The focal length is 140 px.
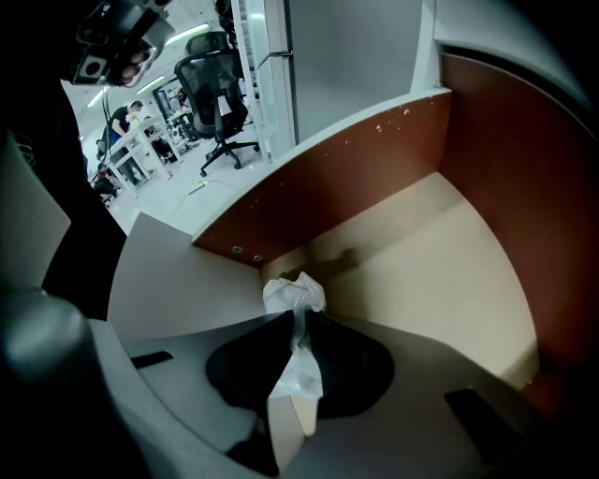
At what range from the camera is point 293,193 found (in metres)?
0.115

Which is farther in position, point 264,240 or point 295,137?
point 295,137

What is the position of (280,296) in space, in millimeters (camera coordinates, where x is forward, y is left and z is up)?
(121, 19, -50)

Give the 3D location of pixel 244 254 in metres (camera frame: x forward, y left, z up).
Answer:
(0.168, 0.070, -0.019)

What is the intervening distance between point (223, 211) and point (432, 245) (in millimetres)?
215

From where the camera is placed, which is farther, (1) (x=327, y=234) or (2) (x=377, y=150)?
(1) (x=327, y=234)

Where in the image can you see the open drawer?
(449, 254)

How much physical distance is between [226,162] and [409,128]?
1.648 m

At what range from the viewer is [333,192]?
0.422 ft

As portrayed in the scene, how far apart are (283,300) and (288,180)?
10.2 cm

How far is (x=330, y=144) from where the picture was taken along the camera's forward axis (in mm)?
90

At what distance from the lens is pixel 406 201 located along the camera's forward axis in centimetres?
14.5

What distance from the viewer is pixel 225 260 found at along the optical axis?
0.518 feet

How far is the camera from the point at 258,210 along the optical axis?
0.119 meters

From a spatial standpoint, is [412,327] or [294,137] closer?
[412,327]

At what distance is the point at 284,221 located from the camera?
14.0cm

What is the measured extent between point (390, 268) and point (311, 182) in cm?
12.3

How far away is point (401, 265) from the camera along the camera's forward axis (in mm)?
134
